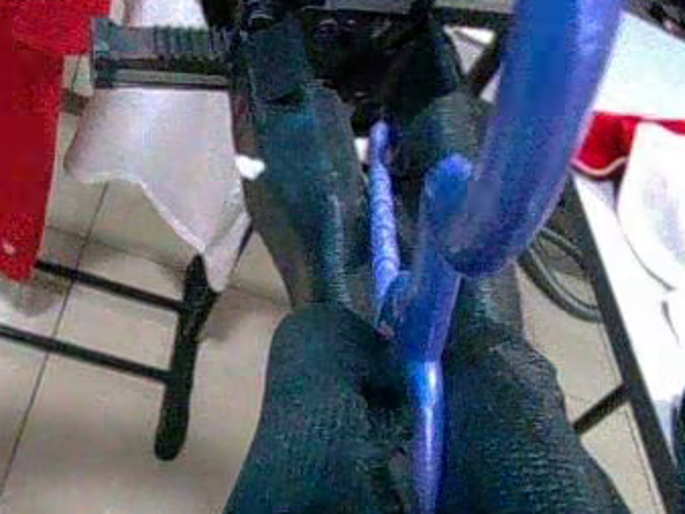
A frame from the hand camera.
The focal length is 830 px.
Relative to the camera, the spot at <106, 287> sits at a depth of 44.8 inches.
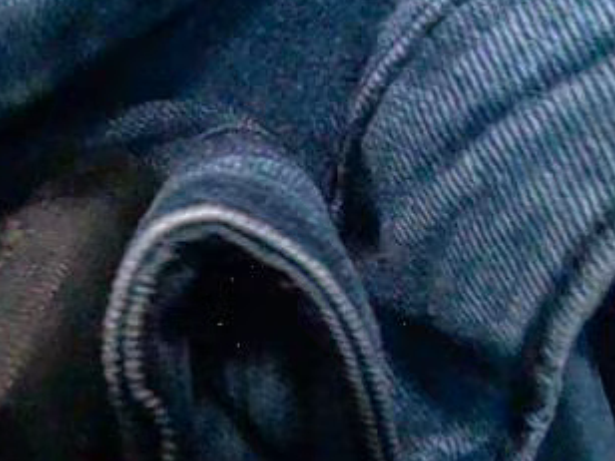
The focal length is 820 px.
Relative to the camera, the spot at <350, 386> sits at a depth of 2.7 inches.
